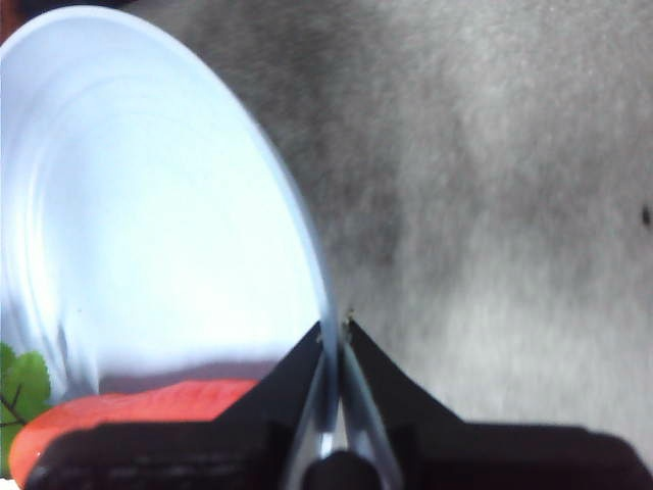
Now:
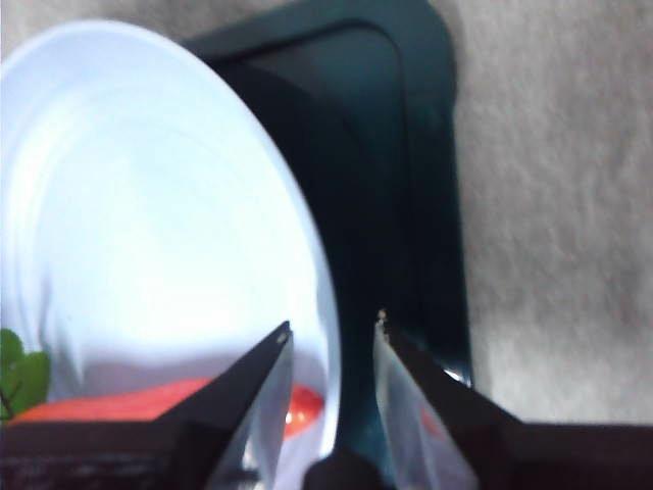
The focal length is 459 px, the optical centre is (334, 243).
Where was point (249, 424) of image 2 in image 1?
on the gripper
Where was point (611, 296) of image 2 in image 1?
out of view
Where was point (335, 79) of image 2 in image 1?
out of view
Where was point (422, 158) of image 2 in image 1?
out of view
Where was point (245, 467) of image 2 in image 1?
on the gripper
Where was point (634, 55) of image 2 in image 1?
out of view
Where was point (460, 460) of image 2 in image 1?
on the gripper
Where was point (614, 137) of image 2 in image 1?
out of view
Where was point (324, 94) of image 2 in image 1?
out of view
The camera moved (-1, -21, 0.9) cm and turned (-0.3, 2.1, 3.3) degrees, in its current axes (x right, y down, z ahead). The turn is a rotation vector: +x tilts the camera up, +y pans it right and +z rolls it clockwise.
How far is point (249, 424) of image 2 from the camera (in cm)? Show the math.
Same point in image 1: it moves with the camera, so can't triangulate
Depth by eye ≈ 8.6 cm
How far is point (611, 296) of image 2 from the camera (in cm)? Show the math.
Same point in image 1: out of view, so can't triangulate
Depth by eye ≈ 11.9 cm
